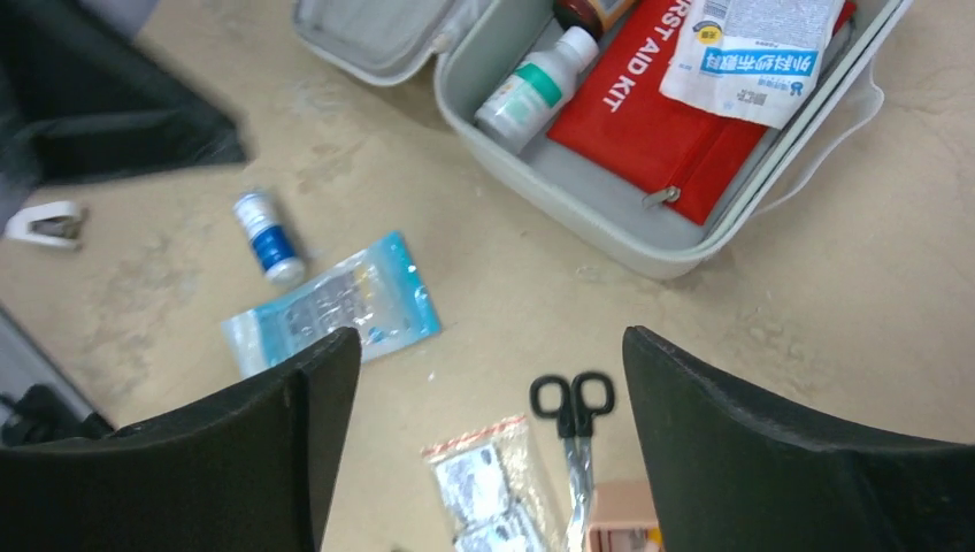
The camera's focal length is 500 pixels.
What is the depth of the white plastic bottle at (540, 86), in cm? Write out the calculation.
True size ≈ 4.2 cm
Edge pixels: (519, 67), (562, 106)
Apparent size = √((562 - 519)² + (106 - 67)²) = 58 px
Depth = focal length · true size / apparent size = 500 · 4.2 / 58 = 36.2 cm
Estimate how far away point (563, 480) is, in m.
0.373
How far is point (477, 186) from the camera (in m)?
0.417
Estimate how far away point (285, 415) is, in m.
0.094
